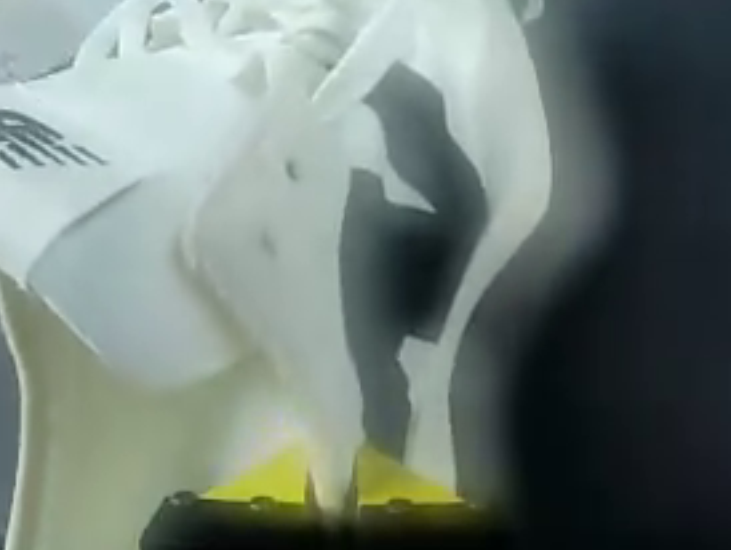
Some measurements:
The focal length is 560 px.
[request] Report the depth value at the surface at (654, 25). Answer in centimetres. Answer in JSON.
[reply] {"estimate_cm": 18.9}
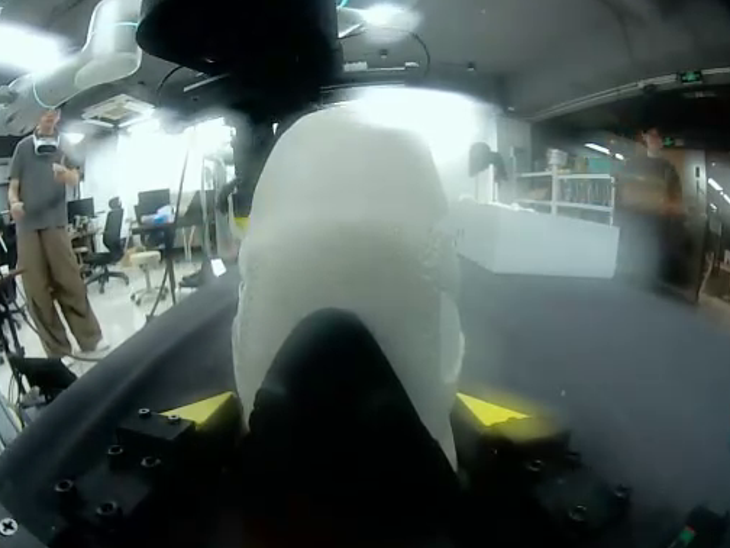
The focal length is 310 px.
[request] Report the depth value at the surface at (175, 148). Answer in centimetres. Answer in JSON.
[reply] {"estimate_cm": 374.7}
